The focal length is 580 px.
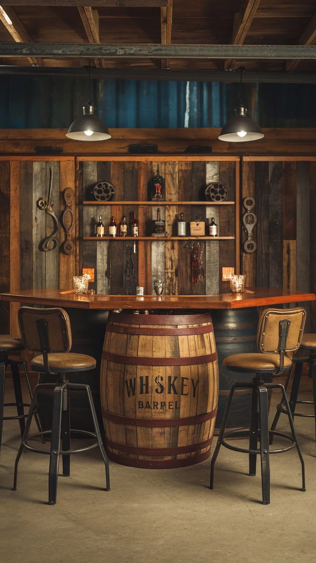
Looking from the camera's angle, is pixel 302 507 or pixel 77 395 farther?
pixel 77 395

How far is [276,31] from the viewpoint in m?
5.57

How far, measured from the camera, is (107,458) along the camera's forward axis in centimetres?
344

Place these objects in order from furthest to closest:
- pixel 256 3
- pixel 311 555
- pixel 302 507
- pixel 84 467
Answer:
pixel 256 3 > pixel 84 467 > pixel 302 507 > pixel 311 555

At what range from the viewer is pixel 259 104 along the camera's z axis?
6.73 m

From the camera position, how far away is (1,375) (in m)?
3.94

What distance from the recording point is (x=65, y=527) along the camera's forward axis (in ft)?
9.45

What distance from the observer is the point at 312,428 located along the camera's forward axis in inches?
186

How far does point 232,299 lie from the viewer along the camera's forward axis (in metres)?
3.90

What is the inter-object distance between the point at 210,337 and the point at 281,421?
5.17 ft

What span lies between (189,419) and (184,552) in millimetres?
1058

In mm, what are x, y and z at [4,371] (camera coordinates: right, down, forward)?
(-1064, 625, 3984)

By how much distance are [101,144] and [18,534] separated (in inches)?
187

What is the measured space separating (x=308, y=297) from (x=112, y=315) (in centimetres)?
151

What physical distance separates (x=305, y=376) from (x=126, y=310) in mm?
3214

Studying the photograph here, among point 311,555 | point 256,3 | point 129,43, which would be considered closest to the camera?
point 311,555

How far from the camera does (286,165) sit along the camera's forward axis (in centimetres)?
667

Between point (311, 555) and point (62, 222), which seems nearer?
point (311, 555)

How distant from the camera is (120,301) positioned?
380cm

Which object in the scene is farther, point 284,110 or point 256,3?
point 284,110

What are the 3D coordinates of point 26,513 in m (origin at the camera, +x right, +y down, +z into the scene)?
(-0.70, 1.23, 3.05)

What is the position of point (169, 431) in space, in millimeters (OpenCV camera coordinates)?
(71, 930, 3580)

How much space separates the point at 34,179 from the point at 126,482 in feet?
13.6
